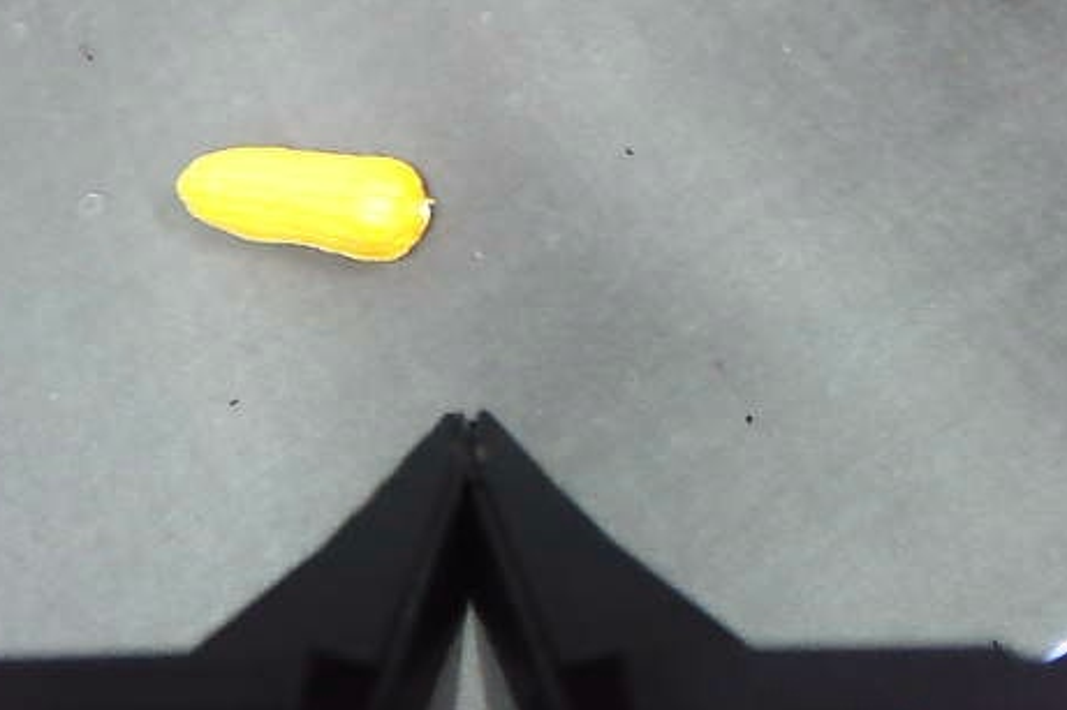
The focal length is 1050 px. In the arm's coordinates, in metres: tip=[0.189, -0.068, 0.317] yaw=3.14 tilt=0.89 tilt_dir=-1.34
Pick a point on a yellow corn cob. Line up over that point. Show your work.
Yellow corn cob: at (304, 202)
Going straight down, the gripper lands at: (708, 702)
Error right in the picture ≈ -0.152 m
Error up in the picture ≈ 0.209 m
Picture right, in the arm's axes = (cos(yaw), sin(yaw)) = (cos(3.14), sin(3.14)) = (-1.000, 0.002)
Picture up, in the arm's axes = (-sin(yaw), cos(yaw)) = (-0.002, -1.000)
Move = error right * picture right + error up * picture up = -0.152 * (-1.000, 0.002) + 0.209 * (-0.002, -1.000) = (0.152, -0.209) m
New position = tip + move = (0.189, -0.068) + (0.152, -0.209) = (0.341, -0.277) m
Distance to move = sqrt(0.152^2 + (-0.209)^2) = 0.258 m
Lined up already (within 0.02 m)? 0.258 >= 0.02, so no
